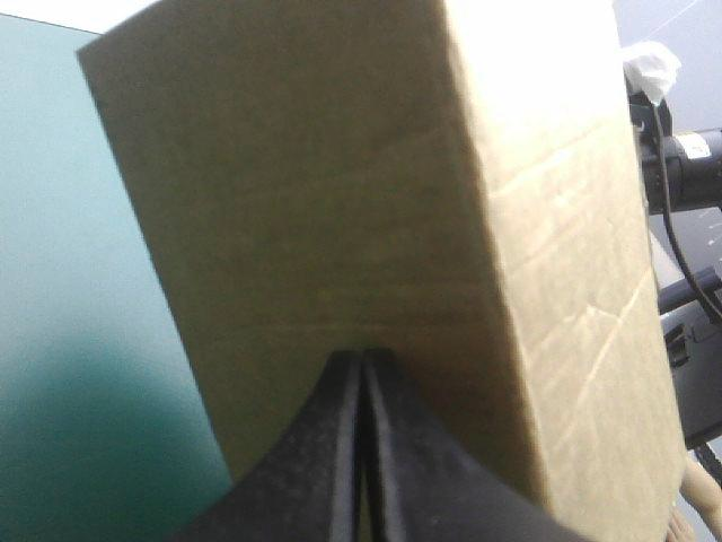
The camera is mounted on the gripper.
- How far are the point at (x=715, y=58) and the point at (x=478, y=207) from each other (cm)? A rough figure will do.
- Roughly 258 centimetres in a straight line.
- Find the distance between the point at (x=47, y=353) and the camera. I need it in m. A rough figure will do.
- The camera is 0.35 metres from the point at (x=47, y=353).
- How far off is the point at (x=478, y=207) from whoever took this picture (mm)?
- That's 101 millimetres.
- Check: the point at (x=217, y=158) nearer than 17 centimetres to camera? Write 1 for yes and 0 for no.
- 1
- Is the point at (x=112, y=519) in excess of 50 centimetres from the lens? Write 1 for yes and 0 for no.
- 0
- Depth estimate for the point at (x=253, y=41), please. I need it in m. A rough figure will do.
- It's roughly 0.12 metres from the lens.
